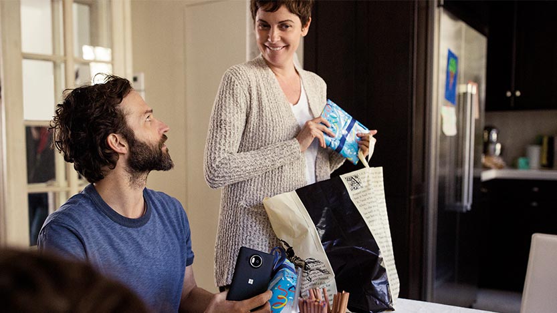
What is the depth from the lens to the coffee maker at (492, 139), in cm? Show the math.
Edges: (492, 125), (492, 156)
Physical span across the view: about 24.9 cm
Span in the image = 156 - 125 = 31 px
Focal length: about 530 px
Depth = focal length * physical span / span in the image = 530 * 24.9 / 31 = 425.7 cm
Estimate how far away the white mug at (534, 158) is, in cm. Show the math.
Edges: (533, 144), (532, 169)
Physical span across the view: about 19.8 cm
Span in the image = sqrt((533 - 532)^2 + (169 - 144)^2) = 25 px
Depth = focal length * physical span / span in the image = 530 * 19.8 / 25 = 419.8 cm
